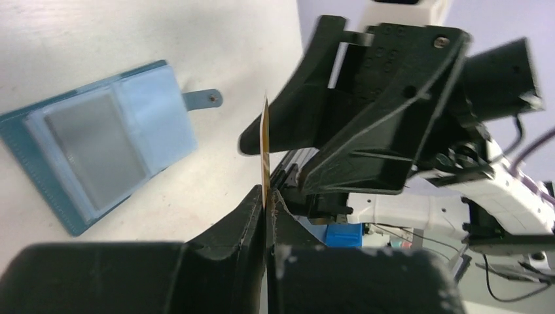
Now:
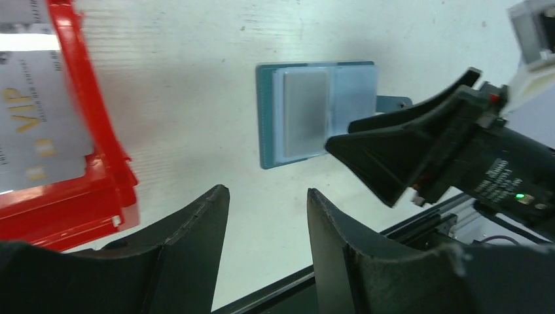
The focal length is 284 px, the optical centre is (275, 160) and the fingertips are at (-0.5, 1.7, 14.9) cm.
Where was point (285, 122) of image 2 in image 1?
[77, 172]
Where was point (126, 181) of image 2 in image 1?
out of view
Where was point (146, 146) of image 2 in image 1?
out of view
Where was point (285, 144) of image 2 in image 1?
[92, 195]
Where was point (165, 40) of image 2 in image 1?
out of view
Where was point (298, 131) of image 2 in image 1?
[102, 172]
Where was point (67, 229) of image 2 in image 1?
out of view
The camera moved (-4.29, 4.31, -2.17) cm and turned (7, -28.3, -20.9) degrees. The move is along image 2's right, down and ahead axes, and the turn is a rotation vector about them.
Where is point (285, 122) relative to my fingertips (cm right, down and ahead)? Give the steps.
In image 1: (77, 172)
Lens distortion: small
Without the rotation = (77, 172) rotated by (-7, 28.3, 20.9) degrees = (241, 165)
Disparity in x = 241 - 285 = -44 px
Pixels from centre = 241 - 275 = -34 px
Depth = (focal length × move right - pixels from centre × move ahead) / disparity = (284 × (-4.29) - (-34) × (-2.17)) / (-44) = (-1218.36 - 73.78) / (-44) = -1292.14 / (-44) = 29.4 cm
Right of the camera = (x - centre x) × depth / focal length = (285 - 275) × 29.4 / 284 = 1.0 cm
Down from the camera = (y - centre y) × depth / focal length = (122 - 160) × 29.4 / 284 = -3.9 cm
Offset = (right, down, depth) - fingertips = (1.0, -3.9, 29.4) - (-0.5, 1.7, 14.9) = (1.5, -5.6, 14.5) cm
Would closing now pinch that exact spot? no
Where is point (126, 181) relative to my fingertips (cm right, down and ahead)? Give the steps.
In image 1: out of view, so can't triangulate
Depth by eye ≈ 15.7 cm
Right of the camera = (x - centre x) × depth / focal length = (126 - 275) × 15.7 / 284 = -8.2 cm
Down from the camera = (y - centre y) × depth / focal length = (181 - 160) × 15.7 / 284 = 1.2 cm
Offset = (right, down, depth) - fingertips = (-8.2, 1.2, 15.7) - (-0.5, 1.7, 14.9) = (-7.7, -0.5, 0.8) cm
Would closing now pinch that exact spot? no
